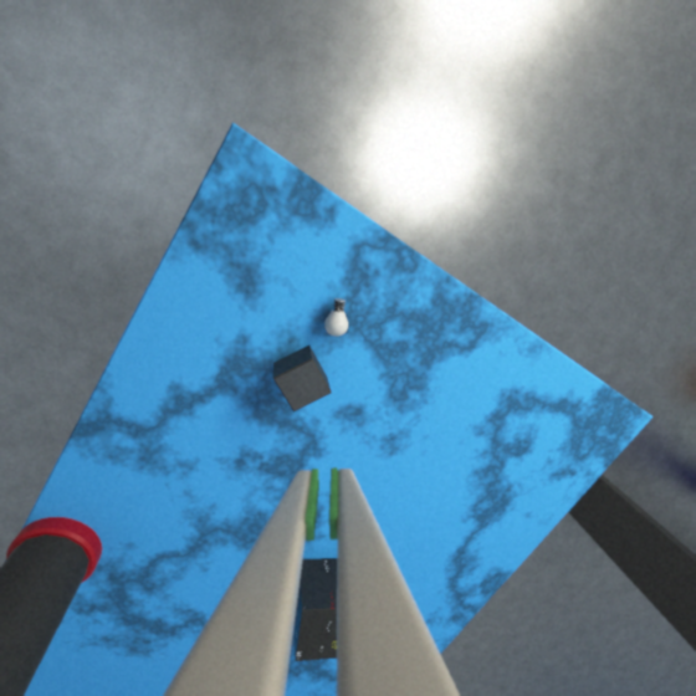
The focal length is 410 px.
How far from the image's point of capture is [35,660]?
355 mm

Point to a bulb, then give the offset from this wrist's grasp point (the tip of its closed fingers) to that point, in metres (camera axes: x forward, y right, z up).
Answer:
(337, 318), offset (0.263, -0.002, 0.075)

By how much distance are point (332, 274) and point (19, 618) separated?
1.371 feet

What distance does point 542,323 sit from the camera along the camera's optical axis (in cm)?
143.3

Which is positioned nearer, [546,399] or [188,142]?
[546,399]

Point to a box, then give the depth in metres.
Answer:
(316, 610), 0.470 metres

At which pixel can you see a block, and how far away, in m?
(301, 378), 0.400 m

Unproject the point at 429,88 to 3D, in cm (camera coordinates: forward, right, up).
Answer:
(112.3, 22.3, 71.1)

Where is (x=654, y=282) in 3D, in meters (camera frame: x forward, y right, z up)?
(1.447, 1.083, 0.231)

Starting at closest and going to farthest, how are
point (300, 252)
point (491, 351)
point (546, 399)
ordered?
1. point (300, 252)
2. point (491, 351)
3. point (546, 399)

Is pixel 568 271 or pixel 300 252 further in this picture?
pixel 568 271

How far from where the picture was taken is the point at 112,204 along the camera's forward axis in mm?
1099

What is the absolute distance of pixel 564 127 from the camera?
121.5 centimetres

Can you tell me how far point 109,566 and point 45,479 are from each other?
1.116m

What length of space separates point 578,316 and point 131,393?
1466mm

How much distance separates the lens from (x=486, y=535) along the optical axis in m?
0.573

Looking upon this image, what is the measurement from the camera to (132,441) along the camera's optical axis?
44.1 centimetres

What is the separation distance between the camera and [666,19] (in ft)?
3.797

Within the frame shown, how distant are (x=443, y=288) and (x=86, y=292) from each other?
1.120 meters

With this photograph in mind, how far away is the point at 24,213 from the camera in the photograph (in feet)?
3.524
